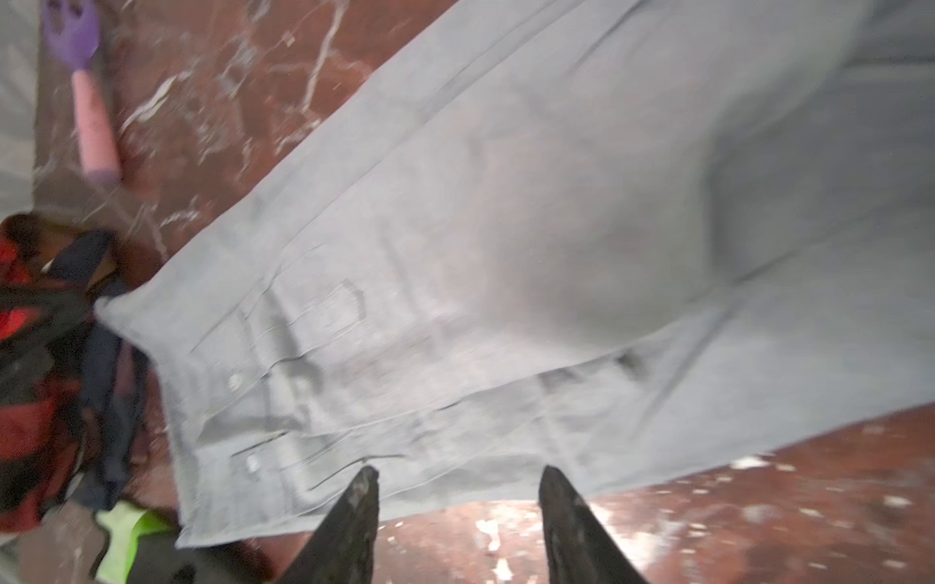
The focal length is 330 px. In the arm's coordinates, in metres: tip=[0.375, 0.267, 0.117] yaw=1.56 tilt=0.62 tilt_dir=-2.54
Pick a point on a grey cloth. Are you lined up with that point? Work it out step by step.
Grey cloth: pixel (589, 252)
Where the gripper would land if lowered vertically: (514, 398)
Gap right in the image: about 0.038 m
Gap up in the image: about 0.072 m
Image right, in the arm's axes = (cos(yaw), sin(yaw)) = (cos(1.56), sin(1.56)) = (0.011, 1.000)
Image up, in the arm's axes = (-sin(yaw), cos(yaw)) = (-1.000, 0.011)
Move = gap right * image right + gap up * image up = 0.038 * (0.011, 1.000) + 0.072 * (-1.000, 0.011) = (-0.072, 0.039) m
Goal = tip + move = (0.375, 0.267) + (-0.072, 0.039) = (0.303, 0.306) m
Length of the move = sqrt((-0.072)^2 + 0.039^2) = 0.082 m
Lined up (within 0.02 m)? 0.082 >= 0.02, so no
